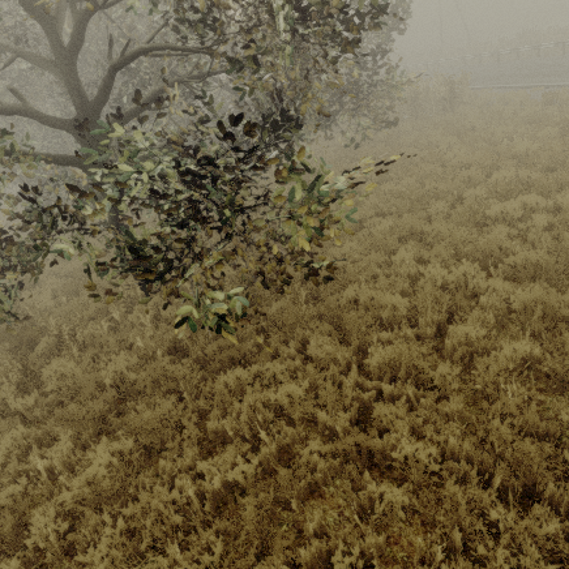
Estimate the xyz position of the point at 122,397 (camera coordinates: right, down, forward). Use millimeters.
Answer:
(-2657, 1820, 6784)

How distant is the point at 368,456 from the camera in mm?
4817

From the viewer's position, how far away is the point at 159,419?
544 centimetres

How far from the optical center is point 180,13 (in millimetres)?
5178

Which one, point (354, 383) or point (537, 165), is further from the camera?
point (537, 165)

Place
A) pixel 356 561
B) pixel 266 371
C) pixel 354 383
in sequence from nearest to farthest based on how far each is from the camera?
pixel 356 561 < pixel 354 383 < pixel 266 371

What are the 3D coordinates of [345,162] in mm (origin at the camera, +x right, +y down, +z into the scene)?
(2309, -4744, 16006)

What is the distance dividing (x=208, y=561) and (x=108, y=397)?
3.19 meters

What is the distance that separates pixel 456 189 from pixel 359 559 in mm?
8988

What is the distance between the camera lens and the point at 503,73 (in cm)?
2537

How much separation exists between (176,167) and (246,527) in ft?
12.3

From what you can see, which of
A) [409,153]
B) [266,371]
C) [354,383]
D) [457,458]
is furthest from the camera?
[409,153]

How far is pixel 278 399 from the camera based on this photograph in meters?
5.44

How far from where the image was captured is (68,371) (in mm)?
7010

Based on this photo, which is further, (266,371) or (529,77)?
(529,77)

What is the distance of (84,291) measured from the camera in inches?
422

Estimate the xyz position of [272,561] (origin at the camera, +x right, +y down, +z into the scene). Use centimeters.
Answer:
(-12, 247, 390)

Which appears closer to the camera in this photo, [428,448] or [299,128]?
[428,448]

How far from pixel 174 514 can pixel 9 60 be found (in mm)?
8769

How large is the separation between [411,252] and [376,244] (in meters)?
0.82

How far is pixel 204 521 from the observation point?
4.74 m

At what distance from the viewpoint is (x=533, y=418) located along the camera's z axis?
4.49 meters
